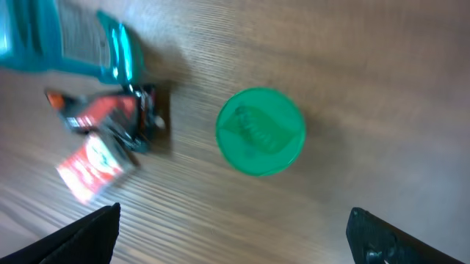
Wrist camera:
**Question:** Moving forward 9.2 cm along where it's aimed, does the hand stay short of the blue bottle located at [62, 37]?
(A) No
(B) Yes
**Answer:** (B) Yes

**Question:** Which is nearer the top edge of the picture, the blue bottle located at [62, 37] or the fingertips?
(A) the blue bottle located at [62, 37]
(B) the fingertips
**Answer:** (A) the blue bottle located at [62, 37]

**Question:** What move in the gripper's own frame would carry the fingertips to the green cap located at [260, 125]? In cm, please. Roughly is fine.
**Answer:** right: 2 cm, up: 0 cm, forward: 9 cm

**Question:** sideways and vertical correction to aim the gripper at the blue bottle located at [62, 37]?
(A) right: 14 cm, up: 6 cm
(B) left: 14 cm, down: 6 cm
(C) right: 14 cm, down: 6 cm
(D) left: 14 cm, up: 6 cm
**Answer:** (D) left: 14 cm, up: 6 cm

